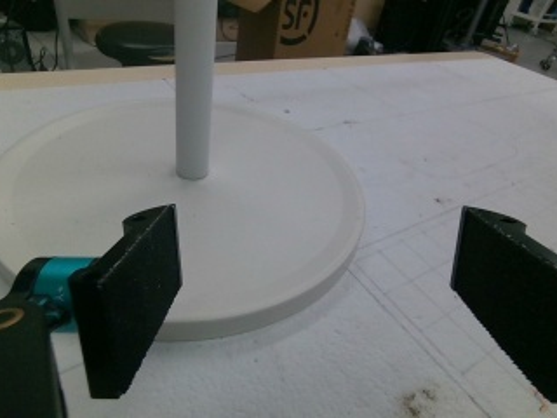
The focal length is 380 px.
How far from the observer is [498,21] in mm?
3625

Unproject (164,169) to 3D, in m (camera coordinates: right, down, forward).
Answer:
(-0.068, -0.023, 0.224)

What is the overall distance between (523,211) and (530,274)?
0.237m

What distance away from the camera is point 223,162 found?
0.787 feet

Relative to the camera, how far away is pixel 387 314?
0.179 meters

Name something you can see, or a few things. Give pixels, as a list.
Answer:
- stand (174, 199)

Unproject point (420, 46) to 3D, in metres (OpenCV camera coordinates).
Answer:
(1.021, -1.173, 2.704)

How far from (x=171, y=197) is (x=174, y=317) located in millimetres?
77

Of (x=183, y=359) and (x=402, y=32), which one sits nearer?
(x=183, y=359)

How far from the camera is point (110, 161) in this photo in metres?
0.223

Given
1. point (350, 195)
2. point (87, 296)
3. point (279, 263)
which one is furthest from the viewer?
point (350, 195)

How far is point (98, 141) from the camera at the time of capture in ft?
0.781

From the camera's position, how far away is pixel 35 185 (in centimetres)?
19.7

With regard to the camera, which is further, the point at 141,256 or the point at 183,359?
the point at 183,359

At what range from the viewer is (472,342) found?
174mm

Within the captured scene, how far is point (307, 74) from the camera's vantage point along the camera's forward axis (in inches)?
17.11

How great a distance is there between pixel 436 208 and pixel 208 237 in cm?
15.9

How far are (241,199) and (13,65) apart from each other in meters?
1.500
